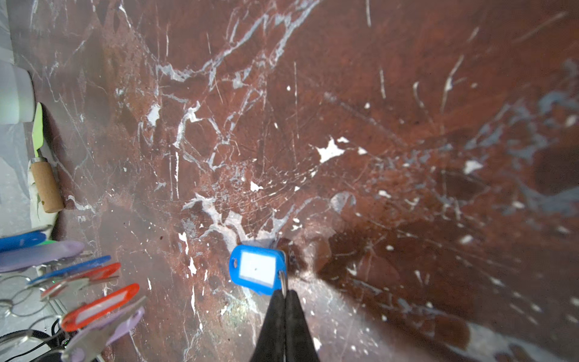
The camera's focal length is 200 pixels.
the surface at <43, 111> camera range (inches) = 13.8
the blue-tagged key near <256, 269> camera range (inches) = 4.5
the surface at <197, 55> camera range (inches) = 5.5
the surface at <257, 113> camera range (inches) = 4.6
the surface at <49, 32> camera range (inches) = 11.6
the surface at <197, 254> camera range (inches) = 6.4
